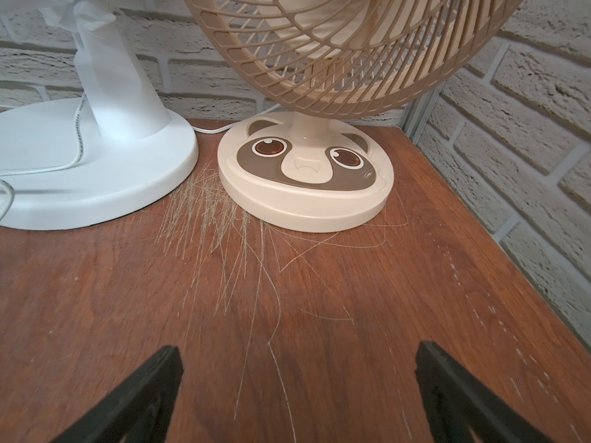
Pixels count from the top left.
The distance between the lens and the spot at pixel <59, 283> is 7 inches.
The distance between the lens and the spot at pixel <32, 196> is 8 inches.
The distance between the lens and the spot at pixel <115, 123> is 10 inches.
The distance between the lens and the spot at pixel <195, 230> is 9 inches.
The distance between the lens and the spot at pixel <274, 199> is 9 inches.
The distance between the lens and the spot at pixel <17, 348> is 6 inches.
